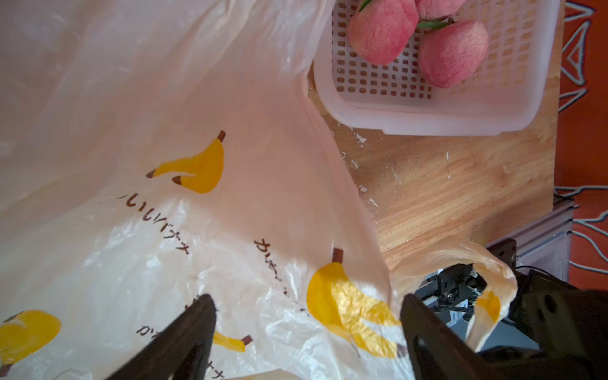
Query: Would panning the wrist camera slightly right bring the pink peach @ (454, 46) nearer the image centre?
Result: Yes
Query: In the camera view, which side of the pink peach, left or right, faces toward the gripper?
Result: Left
